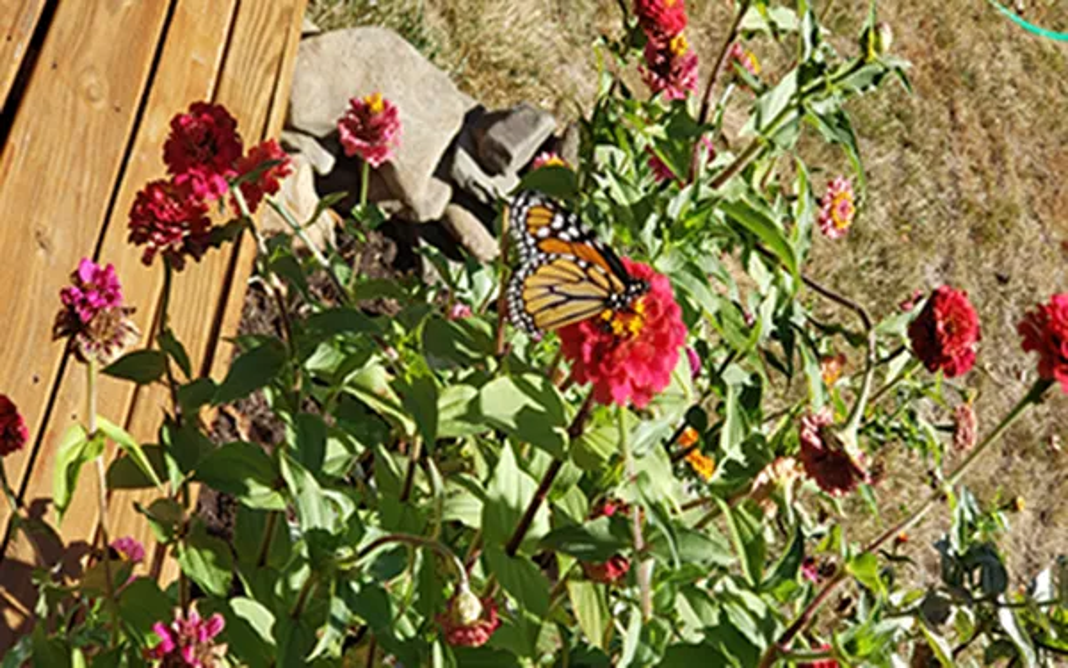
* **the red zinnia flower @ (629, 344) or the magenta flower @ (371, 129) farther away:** the magenta flower
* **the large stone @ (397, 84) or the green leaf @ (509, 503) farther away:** the large stone
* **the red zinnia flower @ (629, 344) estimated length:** 6.6 centimeters
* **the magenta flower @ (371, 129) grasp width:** 4.2 centimeters
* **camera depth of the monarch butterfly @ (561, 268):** 97.1 centimeters
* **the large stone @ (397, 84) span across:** 17.0 centimeters
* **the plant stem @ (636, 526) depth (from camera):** 96.7 centimeters
